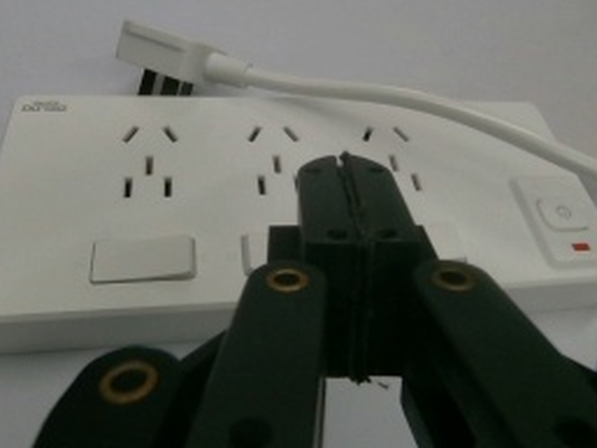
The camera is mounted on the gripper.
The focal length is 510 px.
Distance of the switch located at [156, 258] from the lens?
149 millimetres.
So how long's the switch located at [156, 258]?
29 millimetres.
